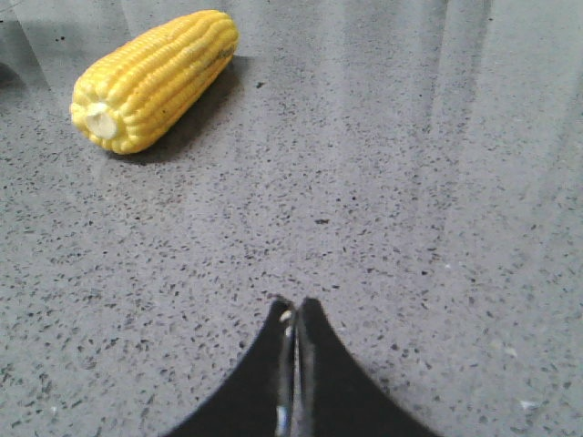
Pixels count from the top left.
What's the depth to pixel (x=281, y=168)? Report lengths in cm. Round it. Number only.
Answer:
24
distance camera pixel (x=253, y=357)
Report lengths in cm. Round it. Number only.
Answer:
9
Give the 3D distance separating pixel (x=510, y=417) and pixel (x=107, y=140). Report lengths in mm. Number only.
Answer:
218
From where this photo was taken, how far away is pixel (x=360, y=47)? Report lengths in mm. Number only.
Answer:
373
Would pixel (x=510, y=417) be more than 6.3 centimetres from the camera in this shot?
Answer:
Yes
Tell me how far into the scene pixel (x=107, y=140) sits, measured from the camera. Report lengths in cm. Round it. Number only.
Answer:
24
